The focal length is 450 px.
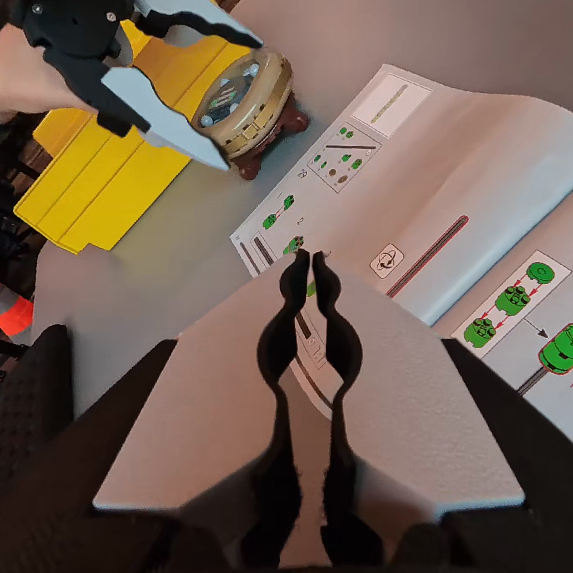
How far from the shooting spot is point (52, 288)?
0.61 m

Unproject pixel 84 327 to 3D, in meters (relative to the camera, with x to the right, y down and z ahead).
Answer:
(-0.205, 0.042, 0.479)

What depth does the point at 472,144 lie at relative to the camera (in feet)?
0.73

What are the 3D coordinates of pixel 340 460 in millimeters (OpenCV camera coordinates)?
(9, 28, 71)

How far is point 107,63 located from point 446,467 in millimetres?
357

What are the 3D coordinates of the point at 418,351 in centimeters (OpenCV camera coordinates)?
(2.8, 1.3, 9.0)

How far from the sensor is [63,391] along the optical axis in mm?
417

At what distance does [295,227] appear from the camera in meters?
0.31

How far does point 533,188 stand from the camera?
0.19 m

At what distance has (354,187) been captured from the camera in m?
0.29

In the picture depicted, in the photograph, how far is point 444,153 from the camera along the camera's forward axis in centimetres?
23.8

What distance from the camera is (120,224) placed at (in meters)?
0.51

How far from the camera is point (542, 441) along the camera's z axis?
7.0 centimetres
